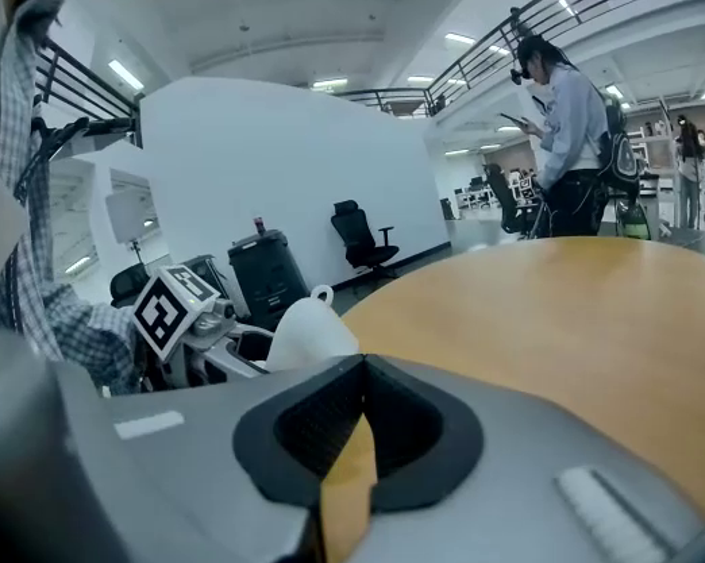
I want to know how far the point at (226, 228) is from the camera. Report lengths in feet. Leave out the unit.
6.8
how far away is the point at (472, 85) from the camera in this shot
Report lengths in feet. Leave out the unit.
7.9
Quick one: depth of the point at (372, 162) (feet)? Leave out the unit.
7.6
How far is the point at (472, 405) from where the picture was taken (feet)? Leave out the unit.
0.2
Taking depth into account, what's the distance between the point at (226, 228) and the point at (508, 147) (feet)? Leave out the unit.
18.2
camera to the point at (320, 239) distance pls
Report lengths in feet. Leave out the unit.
7.8
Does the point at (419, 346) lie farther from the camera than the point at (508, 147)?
no
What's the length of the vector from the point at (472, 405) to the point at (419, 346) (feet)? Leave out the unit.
1.0
